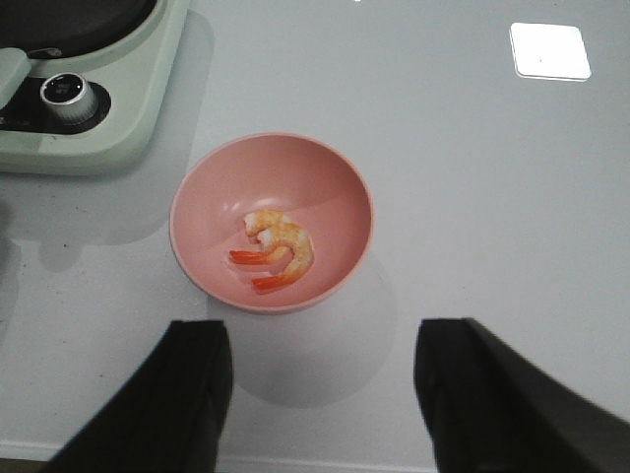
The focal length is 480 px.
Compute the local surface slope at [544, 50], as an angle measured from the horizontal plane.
Approximately 0 degrees
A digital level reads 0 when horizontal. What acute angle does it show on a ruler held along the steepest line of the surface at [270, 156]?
Approximately 65 degrees
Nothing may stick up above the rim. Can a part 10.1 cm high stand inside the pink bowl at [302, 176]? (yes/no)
No
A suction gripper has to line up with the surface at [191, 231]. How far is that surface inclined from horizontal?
Approximately 68 degrees
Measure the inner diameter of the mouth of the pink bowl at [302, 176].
Approximately 12.7 cm
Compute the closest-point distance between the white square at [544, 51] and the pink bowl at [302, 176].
Approximately 23.0 cm
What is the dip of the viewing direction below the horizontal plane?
Approximately 63 degrees
